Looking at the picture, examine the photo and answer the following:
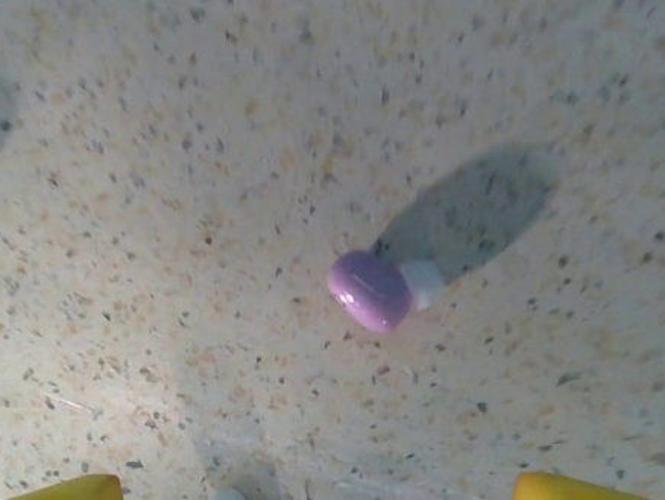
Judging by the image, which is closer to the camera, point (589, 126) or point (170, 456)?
point (589, 126)

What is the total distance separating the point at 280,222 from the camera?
0.16 metres

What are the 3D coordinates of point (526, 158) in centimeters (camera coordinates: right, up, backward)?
(4.5, 2.1, -14.3)

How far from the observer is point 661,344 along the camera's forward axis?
0.448 ft

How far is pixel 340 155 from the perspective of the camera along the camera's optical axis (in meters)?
0.15

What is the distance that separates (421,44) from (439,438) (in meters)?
0.10

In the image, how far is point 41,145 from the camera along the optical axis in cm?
17.7

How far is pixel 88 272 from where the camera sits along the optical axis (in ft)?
0.57

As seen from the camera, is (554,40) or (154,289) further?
(154,289)

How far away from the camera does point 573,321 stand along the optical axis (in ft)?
0.46

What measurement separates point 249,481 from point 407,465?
0.149 ft

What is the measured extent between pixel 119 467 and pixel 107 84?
0.372 feet

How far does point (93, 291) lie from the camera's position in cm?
17.4

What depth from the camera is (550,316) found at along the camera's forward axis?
0.467ft

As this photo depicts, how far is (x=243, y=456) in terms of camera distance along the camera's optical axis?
0.536ft

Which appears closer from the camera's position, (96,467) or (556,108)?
(556,108)

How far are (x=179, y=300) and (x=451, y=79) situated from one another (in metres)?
0.09

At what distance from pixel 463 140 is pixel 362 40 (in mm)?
36

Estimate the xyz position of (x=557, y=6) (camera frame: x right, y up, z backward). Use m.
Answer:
(0.051, 0.055, -0.141)

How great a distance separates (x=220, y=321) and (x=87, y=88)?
7.8 cm

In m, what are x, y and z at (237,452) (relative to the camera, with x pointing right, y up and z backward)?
(-0.027, -0.057, -0.164)
